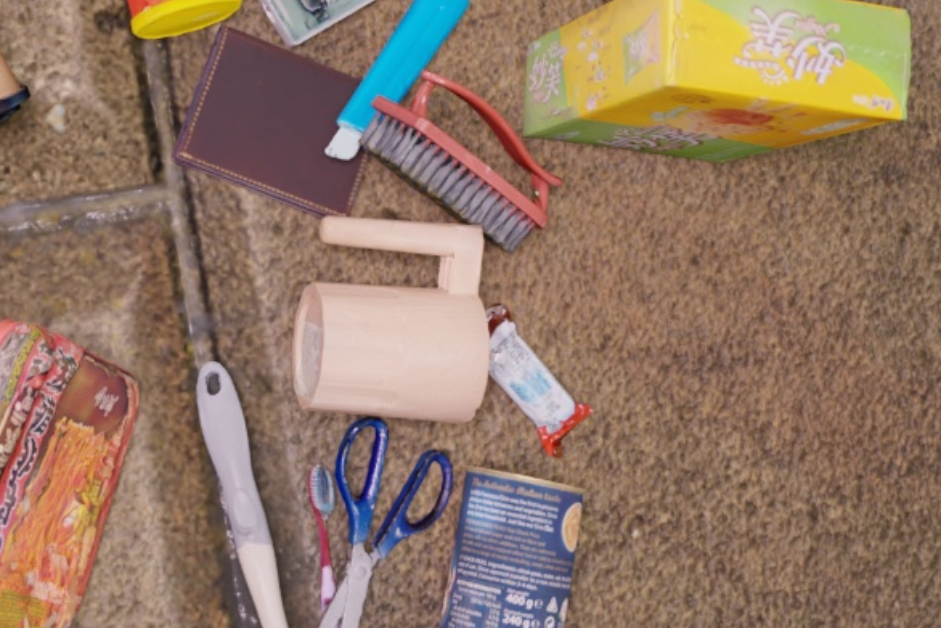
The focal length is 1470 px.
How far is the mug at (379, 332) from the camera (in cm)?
91.0
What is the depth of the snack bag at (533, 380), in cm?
96.1
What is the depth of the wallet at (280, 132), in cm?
95.2
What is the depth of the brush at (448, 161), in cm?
94.3
